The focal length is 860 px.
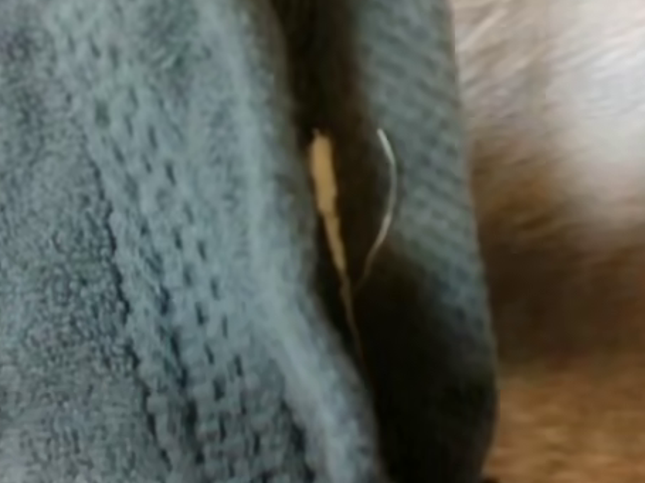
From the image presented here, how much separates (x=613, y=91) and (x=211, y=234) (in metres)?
0.068

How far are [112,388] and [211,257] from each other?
32 millimetres

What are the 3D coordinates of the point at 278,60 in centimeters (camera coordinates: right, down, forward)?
(-0.6, -2.7, 12.9)

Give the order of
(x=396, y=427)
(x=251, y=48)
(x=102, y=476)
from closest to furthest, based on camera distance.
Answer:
(x=396, y=427), (x=251, y=48), (x=102, y=476)

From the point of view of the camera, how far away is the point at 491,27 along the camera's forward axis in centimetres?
13.6

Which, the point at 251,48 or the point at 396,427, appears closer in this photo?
the point at 396,427

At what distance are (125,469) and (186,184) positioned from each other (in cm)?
5.2

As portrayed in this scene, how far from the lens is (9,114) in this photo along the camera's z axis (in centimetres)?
16.1

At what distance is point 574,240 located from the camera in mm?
138

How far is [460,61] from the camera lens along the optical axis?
13.9cm

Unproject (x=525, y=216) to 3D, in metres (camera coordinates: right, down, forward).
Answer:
(0.033, -0.004, 0.139)

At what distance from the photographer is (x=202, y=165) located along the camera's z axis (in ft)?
0.467

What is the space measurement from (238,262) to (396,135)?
0.130 ft

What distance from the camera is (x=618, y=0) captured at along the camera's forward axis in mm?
130

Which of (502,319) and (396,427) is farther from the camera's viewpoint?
(502,319)

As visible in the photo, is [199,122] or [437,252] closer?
[437,252]

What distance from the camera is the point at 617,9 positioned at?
13.1cm

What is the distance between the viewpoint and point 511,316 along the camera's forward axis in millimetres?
143

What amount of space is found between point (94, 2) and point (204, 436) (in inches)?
2.97

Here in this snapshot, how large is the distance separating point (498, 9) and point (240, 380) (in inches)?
2.86

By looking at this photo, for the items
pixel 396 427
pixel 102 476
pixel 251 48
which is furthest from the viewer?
pixel 102 476

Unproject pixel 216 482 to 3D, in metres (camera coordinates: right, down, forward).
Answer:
(-0.018, 0.041, 0.147)

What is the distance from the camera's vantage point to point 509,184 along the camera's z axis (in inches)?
5.48
